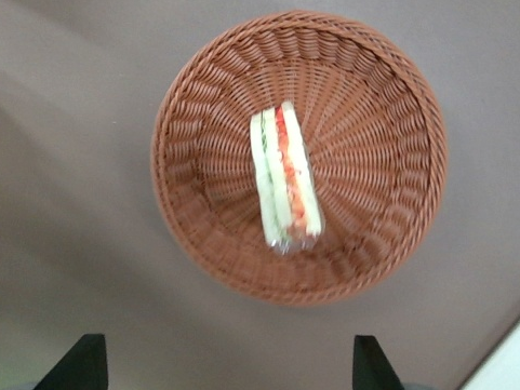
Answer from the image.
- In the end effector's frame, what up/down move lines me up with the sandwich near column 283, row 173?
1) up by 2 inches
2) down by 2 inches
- 1) up by 2 inches
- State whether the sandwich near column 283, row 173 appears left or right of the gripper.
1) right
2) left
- 1) right
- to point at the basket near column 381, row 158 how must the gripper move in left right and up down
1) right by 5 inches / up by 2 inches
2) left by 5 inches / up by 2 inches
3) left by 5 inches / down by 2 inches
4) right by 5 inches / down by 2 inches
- 1) right by 5 inches / up by 2 inches
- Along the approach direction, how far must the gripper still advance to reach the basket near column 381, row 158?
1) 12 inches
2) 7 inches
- 1) 12 inches
